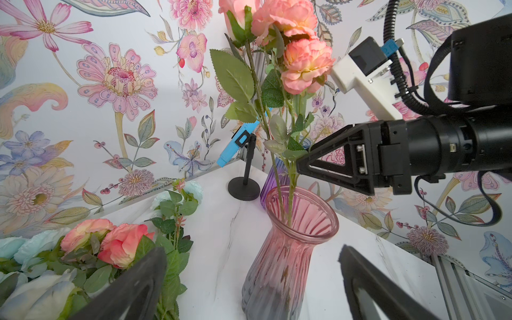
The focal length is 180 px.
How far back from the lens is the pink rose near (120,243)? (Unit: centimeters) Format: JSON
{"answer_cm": 29.1}
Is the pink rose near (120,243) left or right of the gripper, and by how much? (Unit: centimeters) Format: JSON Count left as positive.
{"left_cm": 21.7}
